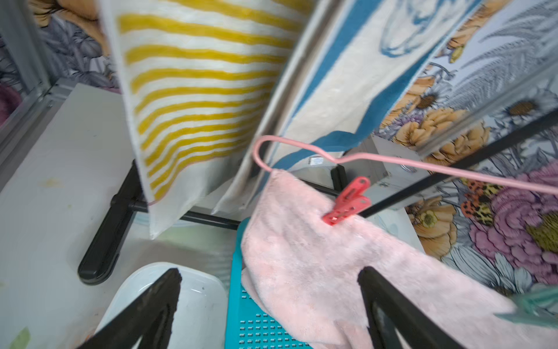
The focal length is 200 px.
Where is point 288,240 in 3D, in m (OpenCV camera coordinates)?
(0.019, 0.082, 0.240)

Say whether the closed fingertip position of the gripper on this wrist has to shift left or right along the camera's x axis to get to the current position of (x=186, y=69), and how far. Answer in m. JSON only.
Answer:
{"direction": "left", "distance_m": 0.056}

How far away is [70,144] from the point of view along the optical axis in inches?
15.23

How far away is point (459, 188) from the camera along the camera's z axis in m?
0.707

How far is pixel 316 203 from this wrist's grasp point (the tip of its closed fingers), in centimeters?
10.8

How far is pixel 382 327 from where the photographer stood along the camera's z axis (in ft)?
0.266

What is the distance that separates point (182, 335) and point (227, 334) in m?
0.111

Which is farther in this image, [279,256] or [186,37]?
[279,256]

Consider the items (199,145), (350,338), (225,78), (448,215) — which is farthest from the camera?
(448,215)

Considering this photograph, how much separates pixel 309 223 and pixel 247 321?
0.911 ft

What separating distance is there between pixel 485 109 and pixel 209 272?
96.4 cm

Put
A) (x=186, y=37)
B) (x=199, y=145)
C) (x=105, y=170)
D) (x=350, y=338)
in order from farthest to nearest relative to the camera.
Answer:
(x=105, y=170) → (x=350, y=338) → (x=199, y=145) → (x=186, y=37)

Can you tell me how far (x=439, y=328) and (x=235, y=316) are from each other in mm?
283

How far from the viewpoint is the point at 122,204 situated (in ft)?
1.126

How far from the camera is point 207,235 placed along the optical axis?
41.3 centimetres

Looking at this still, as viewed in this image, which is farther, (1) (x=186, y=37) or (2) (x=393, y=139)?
(2) (x=393, y=139)

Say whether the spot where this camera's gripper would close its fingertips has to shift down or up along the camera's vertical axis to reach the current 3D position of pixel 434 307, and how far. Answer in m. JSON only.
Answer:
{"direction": "down", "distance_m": 0.087}

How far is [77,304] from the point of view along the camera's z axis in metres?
0.285

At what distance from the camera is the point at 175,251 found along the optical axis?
373 millimetres

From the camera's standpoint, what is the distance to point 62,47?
418 mm

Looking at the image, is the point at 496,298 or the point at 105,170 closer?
the point at 496,298

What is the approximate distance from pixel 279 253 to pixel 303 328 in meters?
0.157

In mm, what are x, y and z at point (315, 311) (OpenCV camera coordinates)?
(68, 212, 311)

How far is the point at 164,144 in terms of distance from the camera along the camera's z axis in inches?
6.13

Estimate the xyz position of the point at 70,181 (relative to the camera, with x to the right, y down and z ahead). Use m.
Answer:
(-0.370, 0.022, 0.356)

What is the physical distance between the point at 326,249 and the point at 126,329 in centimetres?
19.2

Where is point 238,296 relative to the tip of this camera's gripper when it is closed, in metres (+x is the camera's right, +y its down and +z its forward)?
(-0.052, 0.127, 0.196)
